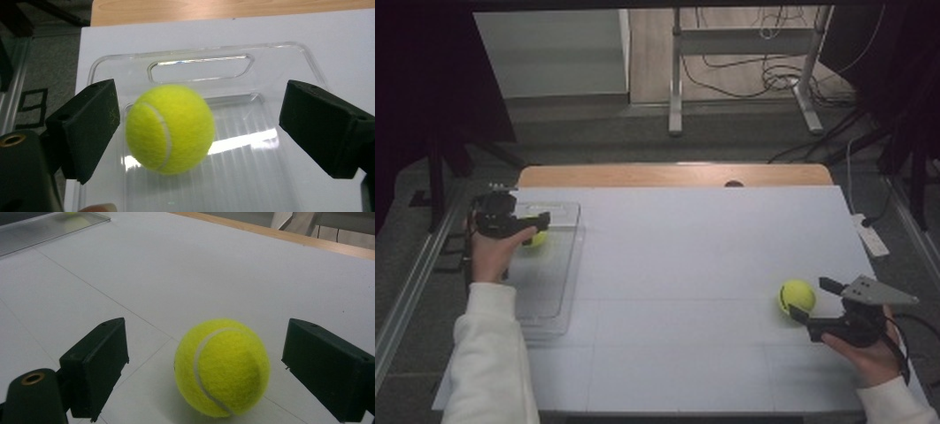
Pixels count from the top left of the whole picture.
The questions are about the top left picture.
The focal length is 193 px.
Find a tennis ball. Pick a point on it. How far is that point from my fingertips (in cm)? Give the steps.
Where the fingertips would meet: pixel (195, 97), depth ≈ 10.8 cm
Tennis ball: pixel (170, 129), depth ≈ 12.1 cm
Ahead = object depth − fingertip depth = 12.1 − 10.8 = 1.3 cm
Right of the fingertips ≈ -1.5 cm
Down from the fingertips ≈ 1.9 cm
Total distance = √(ahead² + right² + down²) = √(1.3² + (-1.5)² + 1.9²) = 2.7 cm
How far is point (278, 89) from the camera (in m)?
0.213
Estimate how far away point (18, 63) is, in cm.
99.3
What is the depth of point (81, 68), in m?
0.217
